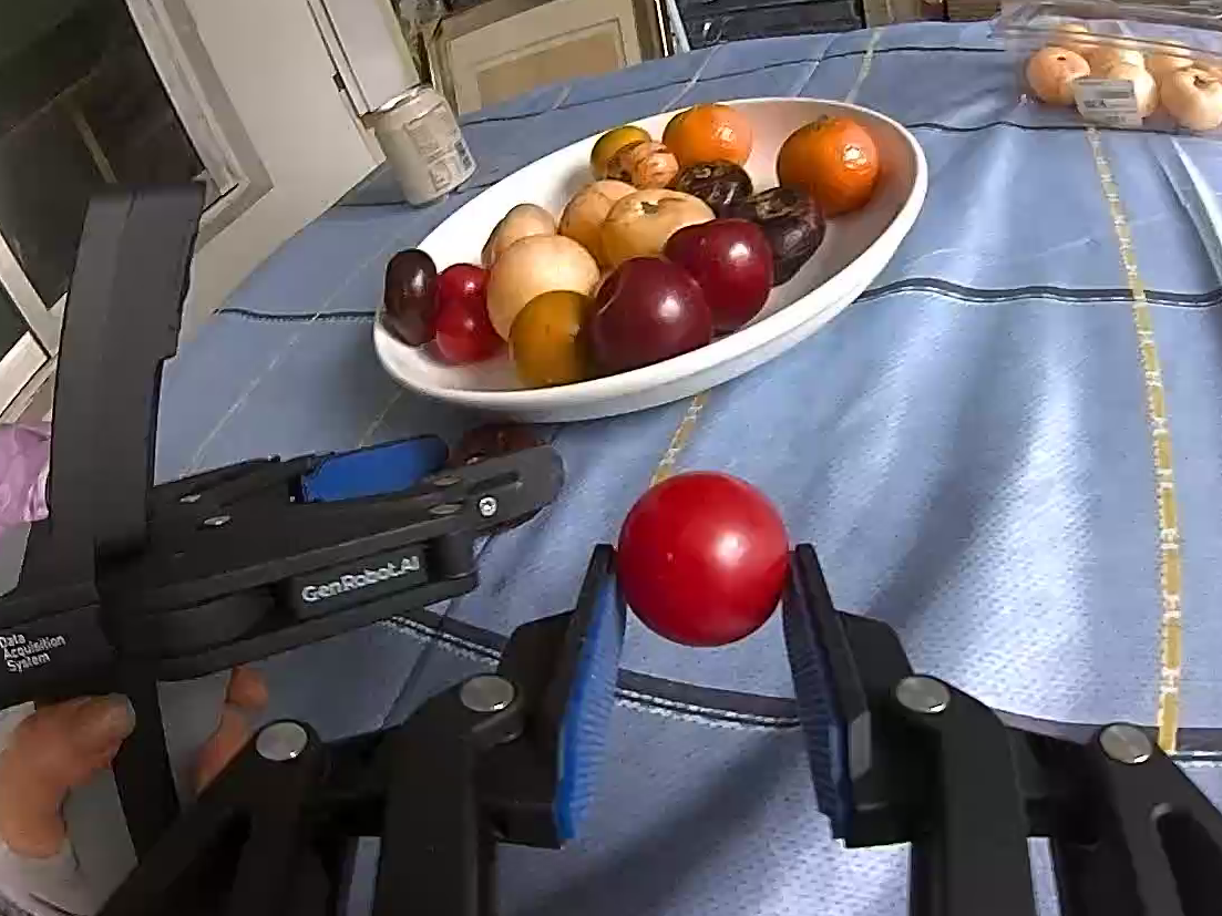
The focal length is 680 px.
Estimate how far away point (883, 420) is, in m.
0.209
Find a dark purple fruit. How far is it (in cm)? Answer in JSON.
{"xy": [788, 216], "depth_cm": 26.0}
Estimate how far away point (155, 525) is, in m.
0.113
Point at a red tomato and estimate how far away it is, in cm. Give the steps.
Pixel: (701, 546)
Edge pixels: (702, 472), (702, 646)
Apparent span = 646 - 472 = 174 px
Actual span ≈ 3.1 cm
Distance from the camera = focal length · actual span / apparent span = 680 · 3.1 / 174 = 12.1 cm
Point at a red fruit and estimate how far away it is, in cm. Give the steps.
Pixel: (646, 316)
Edge pixels: (587, 326), (703, 293)
Apparent span = √((703 - 587)² + (326 - 293)²) = 121 px
Actual span ≈ 3.8 cm
Distance from the camera = focal length · actual span / apparent span = 680 · 3.8 / 121 = 21.4 cm
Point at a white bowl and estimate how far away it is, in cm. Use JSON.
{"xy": [739, 356], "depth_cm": 20.2}
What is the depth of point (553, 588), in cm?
19.7
